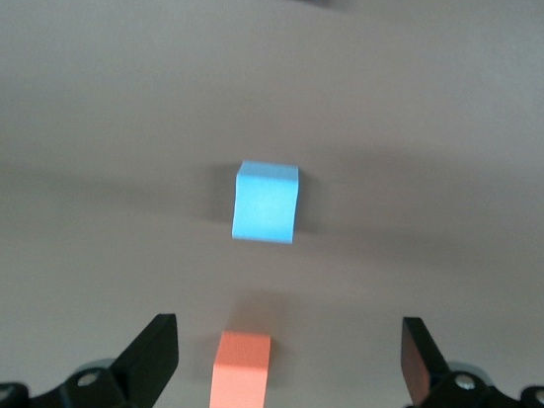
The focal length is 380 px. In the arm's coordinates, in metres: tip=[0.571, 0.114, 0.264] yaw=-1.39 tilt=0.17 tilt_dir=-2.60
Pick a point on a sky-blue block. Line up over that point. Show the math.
Sky-blue block: pixel (267, 187)
Where the gripper would land: (291, 189)
Gap right in the picture: about -0.023 m
Gap up in the picture: about 0.003 m
Picture right, in the arm's axes = (cos(yaw), sin(yaw)) = (cos(-1.39), sin(-1.39)) = (0.180, -0.984)
Picture up, in the arm's axes = (-sin(yaw), cos(yaw)) = (0.984, 0.180)
Move = gap right * picture right + gap up * picture up = -0.023 * (0.180, -0.984) + 0.003 * (0.984, 0.180) = (-0.001, 0.023) m
New position = tip + move = (0.571, 0.114) + (-0.001, 0.023) = (0.570, 0.137) m
Distance to move = sqrt((-0.001)^2 + 0.023^2) = 0.023 m
Already lined up (within 0.02 m)? 0.023 >= 0.02, so no
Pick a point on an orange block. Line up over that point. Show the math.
Orange block: pixel (242, 360)
Where the gripper would land: (291, 189)
Gap right in the picture: about -0.063 m
Gap up in the picture: about -0.207 m
Picture right, in the arm's axes = (cos(yaw), sin(yaw)) = (cos(-1.39), sin(-1.39)) = (0.180, -0.984)
Picture up, in the arm's axes = (-sin(yaw), cos(yaw)) = (0.984, 0.180)
Move = gap right * picture right + gap up * picture up = -0.063 * (0.180, -0.984) + (-0.207) * (0.984, 0.180) = (-0.215, 0.025) m
New position = tip + move = (0.571, 0.114) + (-0.215, 0.025) = (0.356, 0.139) m
Distance to move = sqrt((-0.215)^2 + 0.025^2) = 0.216 m
Already lined up (within 0.02 m)? 0.216 >= 0.02, so no
